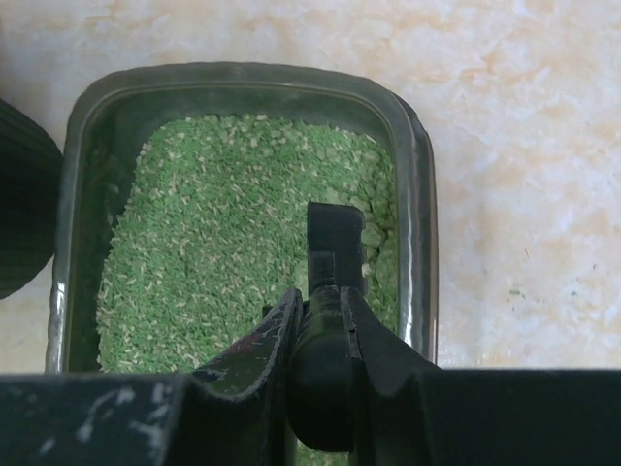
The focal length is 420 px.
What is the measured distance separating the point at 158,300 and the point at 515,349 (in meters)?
0.289

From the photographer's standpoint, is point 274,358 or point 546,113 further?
point 546,113

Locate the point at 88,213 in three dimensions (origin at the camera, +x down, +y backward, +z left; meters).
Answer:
(-0.014, -0.298, 0.152)

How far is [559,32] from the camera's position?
0.362m

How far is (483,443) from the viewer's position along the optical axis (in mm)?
30

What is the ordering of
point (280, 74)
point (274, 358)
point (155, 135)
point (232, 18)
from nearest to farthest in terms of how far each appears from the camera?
point (274, 358) < point (280, 74) < point (155, 135) < point (232, 18)

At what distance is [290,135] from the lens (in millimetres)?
353

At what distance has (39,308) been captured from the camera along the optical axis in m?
0.370

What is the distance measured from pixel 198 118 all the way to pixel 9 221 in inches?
6.21

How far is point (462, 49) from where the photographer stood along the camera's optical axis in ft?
1.206

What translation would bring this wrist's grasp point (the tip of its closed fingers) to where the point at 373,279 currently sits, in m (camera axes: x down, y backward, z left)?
(0.015, -0.185, -0.045)

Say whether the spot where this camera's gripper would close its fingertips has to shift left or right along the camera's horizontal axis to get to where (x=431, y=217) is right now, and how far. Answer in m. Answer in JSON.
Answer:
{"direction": "right", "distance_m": 0.079}

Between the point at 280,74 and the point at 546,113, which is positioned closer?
the point at 280,74

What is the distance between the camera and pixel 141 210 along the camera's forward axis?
0.343 metres

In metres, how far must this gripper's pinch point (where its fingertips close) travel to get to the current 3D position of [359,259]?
0.044

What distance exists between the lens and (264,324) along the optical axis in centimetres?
10.6

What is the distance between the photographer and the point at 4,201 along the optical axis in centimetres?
30.6

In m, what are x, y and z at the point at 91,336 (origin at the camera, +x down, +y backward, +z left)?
(0.076, -0.315, 0.160)

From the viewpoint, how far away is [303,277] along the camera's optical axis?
329mm

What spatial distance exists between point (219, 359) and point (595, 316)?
35.3cm

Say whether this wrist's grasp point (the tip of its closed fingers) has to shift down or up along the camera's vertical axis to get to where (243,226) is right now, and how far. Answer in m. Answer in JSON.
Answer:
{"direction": "up", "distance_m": 0.026}

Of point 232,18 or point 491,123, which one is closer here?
point 491,123

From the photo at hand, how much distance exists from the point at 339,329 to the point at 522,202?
30.5cm

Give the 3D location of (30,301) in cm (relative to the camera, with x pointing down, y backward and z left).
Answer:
(5.9, -37.1, 23.9)

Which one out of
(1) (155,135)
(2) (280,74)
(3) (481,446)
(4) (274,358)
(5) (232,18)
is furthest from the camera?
(5) (232,18)

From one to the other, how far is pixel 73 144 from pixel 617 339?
425mm
